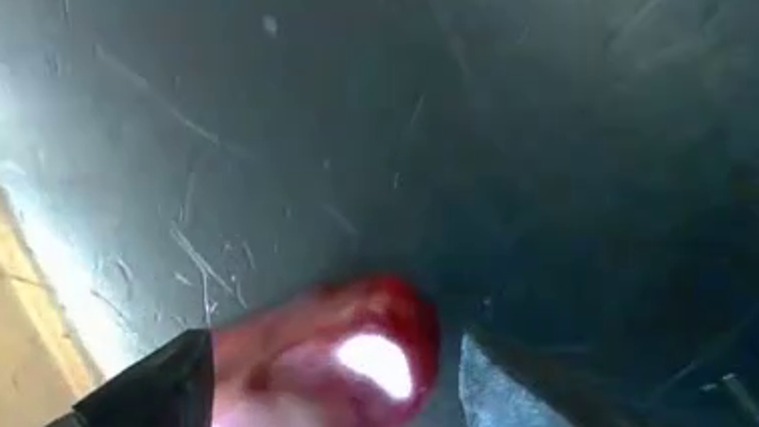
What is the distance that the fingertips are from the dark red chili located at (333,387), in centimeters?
0.9 centimeters
